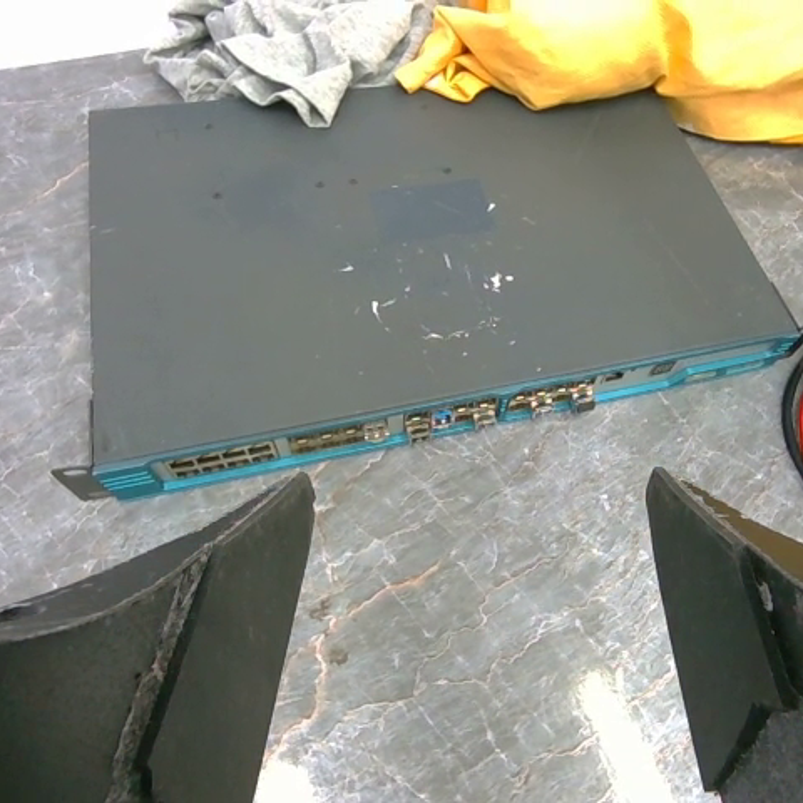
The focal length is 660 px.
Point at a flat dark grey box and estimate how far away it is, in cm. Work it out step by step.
Position in the image: (412, 251)
Opposite edges: (91, 306), (755, 259)
Size in the image = √((755 − 91)² + (306 − 259)²) = 666 px
True size ≈ 43.8 cm
Distance from the camera = focal length × true size ÷ size in the image = 660 × 43.8 ÷ 666 = 43.4 cm
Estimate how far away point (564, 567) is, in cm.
38.8
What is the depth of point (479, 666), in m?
0.356
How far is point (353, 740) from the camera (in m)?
0.332
